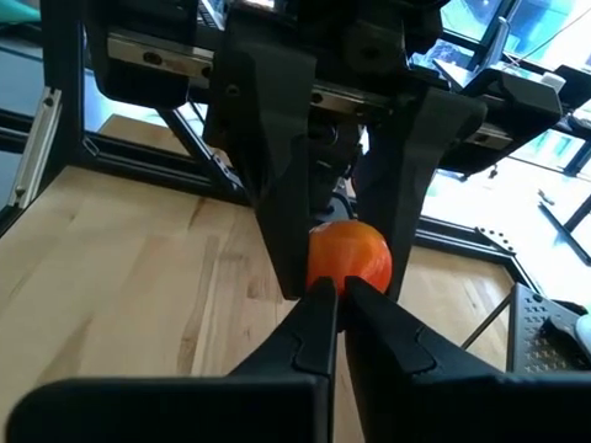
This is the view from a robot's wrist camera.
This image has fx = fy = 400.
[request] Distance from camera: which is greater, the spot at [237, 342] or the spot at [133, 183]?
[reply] the spot at [133, 183]
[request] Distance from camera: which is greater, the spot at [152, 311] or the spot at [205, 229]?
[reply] the spot at [205, 229]
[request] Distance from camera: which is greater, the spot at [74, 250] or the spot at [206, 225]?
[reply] the spot at [206, 225]
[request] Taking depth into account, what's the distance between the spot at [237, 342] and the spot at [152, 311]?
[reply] 0.094 metres
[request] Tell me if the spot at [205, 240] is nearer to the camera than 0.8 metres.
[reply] yes
